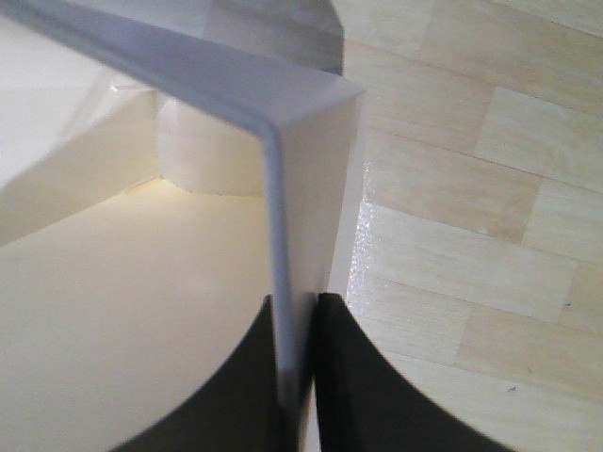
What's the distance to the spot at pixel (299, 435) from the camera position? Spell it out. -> ten centimetres
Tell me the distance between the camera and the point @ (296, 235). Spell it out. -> nine centimetres
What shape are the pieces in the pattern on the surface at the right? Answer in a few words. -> Long rectangles, like planks
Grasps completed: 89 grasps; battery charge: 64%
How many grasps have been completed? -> 89 grasps have been completed.
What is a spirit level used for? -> A spirit level is used to check whether a surface is perfectly horizontal or vertical.
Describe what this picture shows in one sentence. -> A close-up from a robot's wrist or hand-held gripper shows the rim and inside of a pale, open, hollow object above a light wood-patterned surface, with dark gripper parts at the bottom.
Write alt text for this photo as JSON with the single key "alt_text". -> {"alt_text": "Close view of a pale hollow object with a greyish rim over a light wood-patterned surface, with a dark gripper at the bottom edge"}
